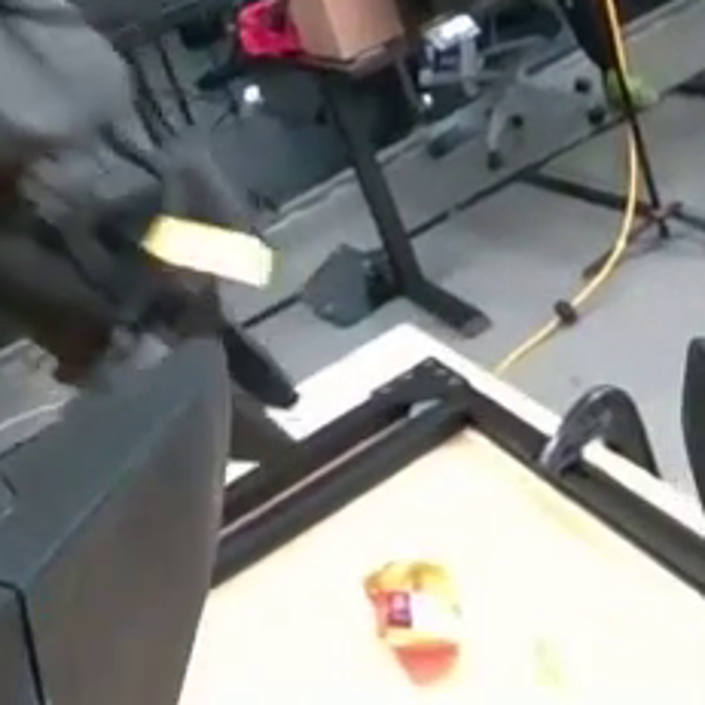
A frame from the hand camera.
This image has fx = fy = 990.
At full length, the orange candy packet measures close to 67 millimeters.
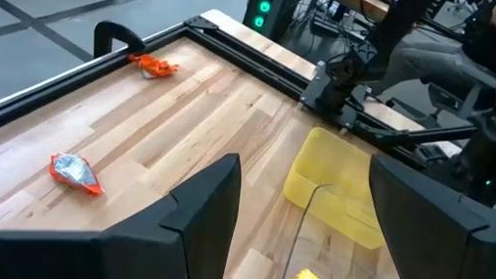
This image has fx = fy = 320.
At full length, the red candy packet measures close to 61 millimeters.
